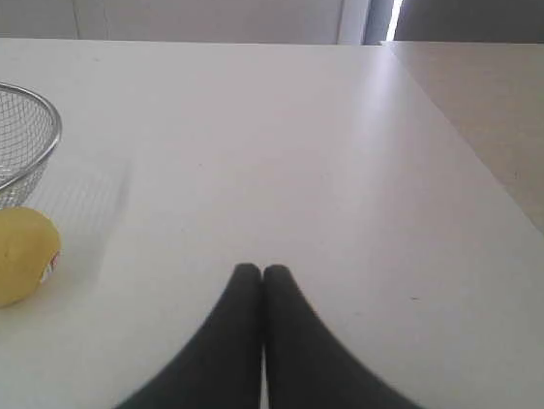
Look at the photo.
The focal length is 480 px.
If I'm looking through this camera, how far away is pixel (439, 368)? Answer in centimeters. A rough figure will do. 30 centimeters
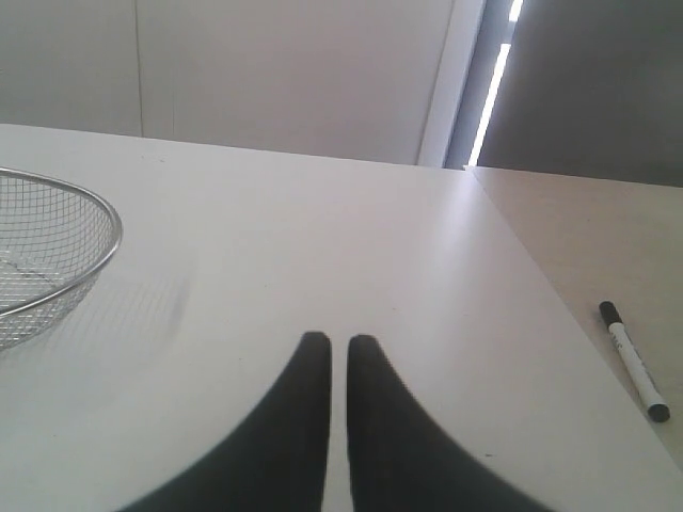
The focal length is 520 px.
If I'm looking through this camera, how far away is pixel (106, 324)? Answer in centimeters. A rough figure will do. 39 centimeters
